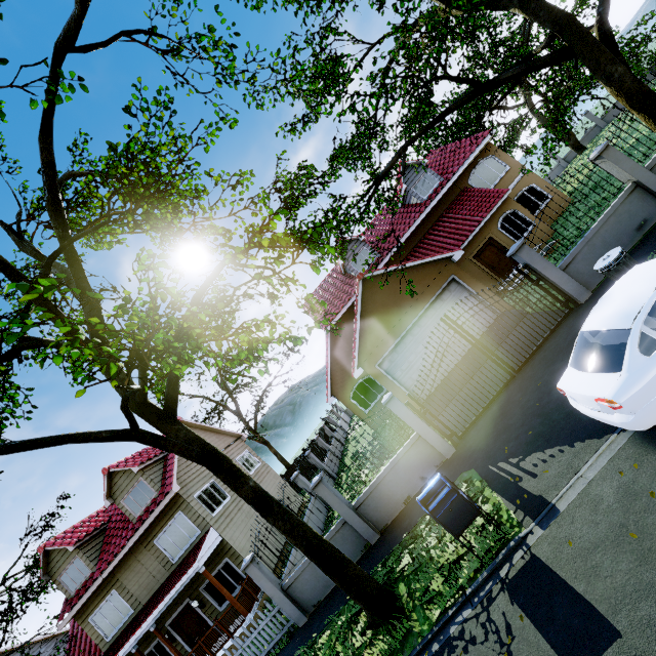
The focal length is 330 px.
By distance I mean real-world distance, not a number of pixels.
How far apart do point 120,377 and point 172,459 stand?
1089 centimetres

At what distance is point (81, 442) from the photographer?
6203 millimetres

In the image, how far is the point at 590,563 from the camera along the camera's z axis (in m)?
4.30

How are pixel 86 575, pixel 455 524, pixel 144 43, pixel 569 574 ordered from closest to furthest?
pixel 569 574 < pixel 455 524 < pixel 144 43 < pixel 86 575

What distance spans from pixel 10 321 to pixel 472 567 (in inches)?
294

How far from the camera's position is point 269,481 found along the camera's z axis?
21297 millimetres

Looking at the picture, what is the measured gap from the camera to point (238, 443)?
22516 millimetres

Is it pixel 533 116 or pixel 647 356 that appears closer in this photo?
pixel 647 356

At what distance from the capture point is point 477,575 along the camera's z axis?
577cm

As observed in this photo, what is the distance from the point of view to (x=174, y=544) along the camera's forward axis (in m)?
15.2

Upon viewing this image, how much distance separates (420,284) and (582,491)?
10043 millimetres

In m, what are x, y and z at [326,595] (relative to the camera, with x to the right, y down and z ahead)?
(-0.05, 8.08, 9.92)

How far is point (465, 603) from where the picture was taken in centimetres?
557

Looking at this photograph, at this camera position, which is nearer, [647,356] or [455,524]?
[647,356]

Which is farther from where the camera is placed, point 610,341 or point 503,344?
point 503,344

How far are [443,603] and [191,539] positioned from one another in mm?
13359

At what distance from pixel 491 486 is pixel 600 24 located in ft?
35.0

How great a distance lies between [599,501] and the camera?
4828 millimetres

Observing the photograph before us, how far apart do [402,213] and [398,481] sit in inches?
676

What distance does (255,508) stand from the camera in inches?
287

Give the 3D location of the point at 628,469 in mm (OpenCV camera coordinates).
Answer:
(4392, 2073, 4789)

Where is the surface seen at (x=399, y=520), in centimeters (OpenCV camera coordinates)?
(204, 552, 941)

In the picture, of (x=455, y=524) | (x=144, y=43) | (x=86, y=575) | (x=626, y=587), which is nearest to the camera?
(x=626, y=587)
